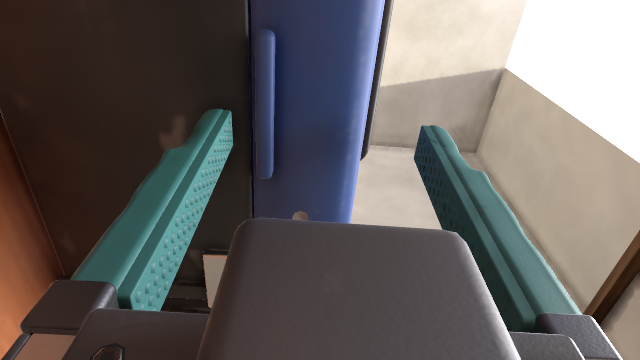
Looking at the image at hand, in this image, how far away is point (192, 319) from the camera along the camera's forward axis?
62mm

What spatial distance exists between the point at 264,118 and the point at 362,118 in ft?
0.154

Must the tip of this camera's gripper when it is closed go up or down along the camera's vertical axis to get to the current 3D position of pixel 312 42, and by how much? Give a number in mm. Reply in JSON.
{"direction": "up", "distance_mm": 38}

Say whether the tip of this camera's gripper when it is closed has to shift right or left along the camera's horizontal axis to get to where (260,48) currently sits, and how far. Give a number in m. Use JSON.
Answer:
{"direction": "left", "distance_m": 0.027}

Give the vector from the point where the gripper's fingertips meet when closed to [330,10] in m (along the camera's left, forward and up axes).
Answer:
(-0.002, -0.014, 0.049)

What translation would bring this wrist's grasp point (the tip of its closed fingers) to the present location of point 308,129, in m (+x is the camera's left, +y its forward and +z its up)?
(0.008, 0.014, 0.004)

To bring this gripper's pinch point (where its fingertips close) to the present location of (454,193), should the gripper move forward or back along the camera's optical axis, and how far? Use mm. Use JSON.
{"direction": "back", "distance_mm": 45}

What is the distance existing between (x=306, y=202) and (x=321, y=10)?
0.095 m

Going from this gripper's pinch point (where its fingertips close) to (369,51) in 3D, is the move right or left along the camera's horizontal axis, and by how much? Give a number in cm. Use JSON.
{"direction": "right", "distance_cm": 1.9}

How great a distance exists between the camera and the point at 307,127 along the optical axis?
18.1 cm

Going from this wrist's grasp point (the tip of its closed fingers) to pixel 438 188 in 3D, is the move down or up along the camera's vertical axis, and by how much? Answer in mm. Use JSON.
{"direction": "down", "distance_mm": 23}

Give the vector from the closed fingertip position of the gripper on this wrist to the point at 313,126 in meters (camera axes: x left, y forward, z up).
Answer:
(0.005, 0.013, 0.006)

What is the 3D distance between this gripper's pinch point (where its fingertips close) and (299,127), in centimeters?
1.9

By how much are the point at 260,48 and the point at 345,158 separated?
0.222ft

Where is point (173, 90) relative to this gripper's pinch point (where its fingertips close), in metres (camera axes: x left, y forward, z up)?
(0.069, 0.005, 0.021)

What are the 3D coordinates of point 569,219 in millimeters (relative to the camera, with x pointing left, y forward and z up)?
(-1557, 2380, -247)

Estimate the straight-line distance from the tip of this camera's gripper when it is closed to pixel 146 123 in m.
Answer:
0.087

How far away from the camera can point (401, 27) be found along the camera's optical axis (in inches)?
124.58

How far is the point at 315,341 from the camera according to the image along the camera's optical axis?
0.117 feet

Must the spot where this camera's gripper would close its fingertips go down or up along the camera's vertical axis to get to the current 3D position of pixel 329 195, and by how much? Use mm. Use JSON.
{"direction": "down", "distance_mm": 28}
